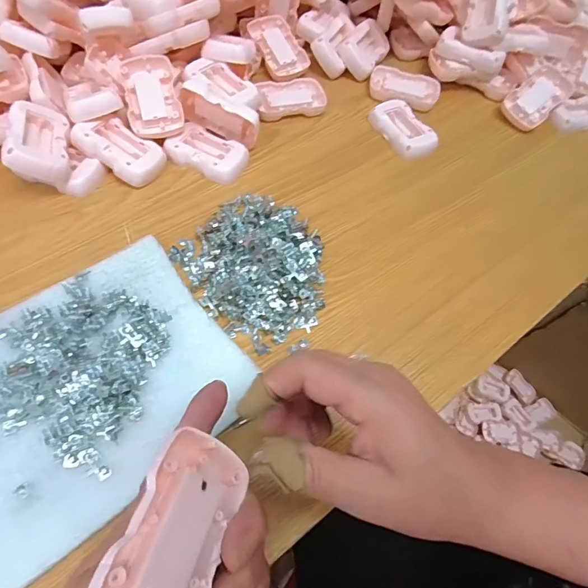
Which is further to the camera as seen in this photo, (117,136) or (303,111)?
(303,111)

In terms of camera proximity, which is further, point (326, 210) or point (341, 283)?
point (326, 210)

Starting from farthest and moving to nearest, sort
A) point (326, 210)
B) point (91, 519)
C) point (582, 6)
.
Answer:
1. point (582, 6)
2. point (326, 210)
3. point (91, 519)

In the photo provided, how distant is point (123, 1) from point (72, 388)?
443 millimetres

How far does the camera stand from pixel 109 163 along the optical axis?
418 millimetres

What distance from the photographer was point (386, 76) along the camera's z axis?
552 millimetres

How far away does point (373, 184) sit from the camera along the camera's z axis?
1.519 feet

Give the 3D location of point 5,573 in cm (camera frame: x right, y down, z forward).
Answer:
(-17.9, 17.4, 25.7)

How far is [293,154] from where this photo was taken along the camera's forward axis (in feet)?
1.589

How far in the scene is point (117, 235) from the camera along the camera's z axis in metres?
0.399

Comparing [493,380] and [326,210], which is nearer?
[326,210]

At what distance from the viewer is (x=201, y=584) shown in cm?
19.3

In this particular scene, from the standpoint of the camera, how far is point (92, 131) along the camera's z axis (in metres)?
0.415

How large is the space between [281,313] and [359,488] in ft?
0.618

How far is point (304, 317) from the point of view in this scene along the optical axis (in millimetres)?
369

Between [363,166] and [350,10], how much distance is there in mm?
295

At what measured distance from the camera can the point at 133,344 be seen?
32.5 cm

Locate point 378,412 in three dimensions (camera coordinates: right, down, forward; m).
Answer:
(0.041, 0.058, 0.202)

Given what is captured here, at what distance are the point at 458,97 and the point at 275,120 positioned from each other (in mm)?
259

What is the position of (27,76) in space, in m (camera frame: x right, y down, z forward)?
(-0.279, -0.228, 0.434)

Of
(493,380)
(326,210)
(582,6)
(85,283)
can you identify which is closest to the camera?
(85,283)

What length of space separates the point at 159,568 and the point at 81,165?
375 millimetres

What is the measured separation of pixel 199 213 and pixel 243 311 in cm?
12.4
